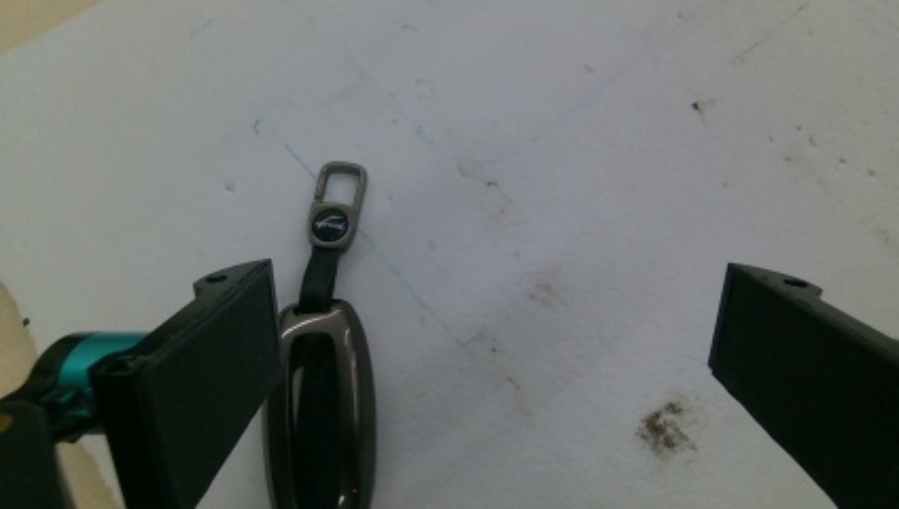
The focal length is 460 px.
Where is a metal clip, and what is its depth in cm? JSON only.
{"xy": [331, 217], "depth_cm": 19.9}
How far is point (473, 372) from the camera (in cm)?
18.9
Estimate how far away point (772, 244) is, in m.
0.210
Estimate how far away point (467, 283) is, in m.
0.200
